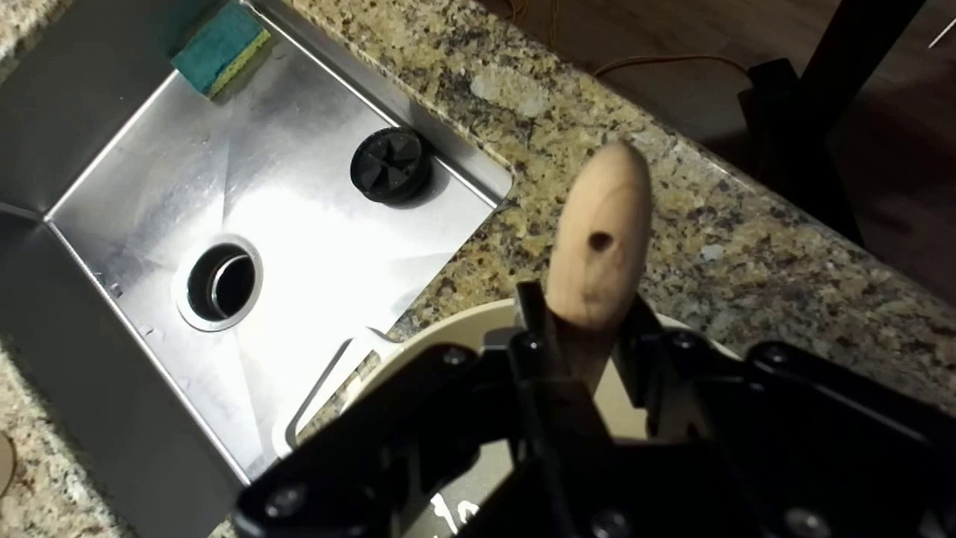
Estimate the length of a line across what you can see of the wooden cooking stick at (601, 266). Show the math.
True size ≈ 2.3 cm
Edges: (552, 256), (640, 275)
Size in the image = √((640 - 552)² + (275 - 256)²) = 90 px
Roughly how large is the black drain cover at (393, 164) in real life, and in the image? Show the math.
True size ≈ 8.4 cm
Edges: (352, 178), (426, 154)
Size in the image = √((426 - 352)² + (178 - 154)²) = 78 px
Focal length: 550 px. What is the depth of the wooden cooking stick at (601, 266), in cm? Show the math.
Depth = focal length · true size / size in the image = 550 · 2.3 / 90 = 14.1 cm
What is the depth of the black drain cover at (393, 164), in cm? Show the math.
Depth = focal length · true size / size in the image = 550 · 8.4 / 78 = 59.2 cm
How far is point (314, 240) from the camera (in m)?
0.606
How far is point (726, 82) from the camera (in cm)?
122.0
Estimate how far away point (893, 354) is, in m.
0.307
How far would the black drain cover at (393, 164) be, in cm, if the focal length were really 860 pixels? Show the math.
Depth = focal length · true size / size in the image = 860 · 8.4 / 78 = 92.6 cm
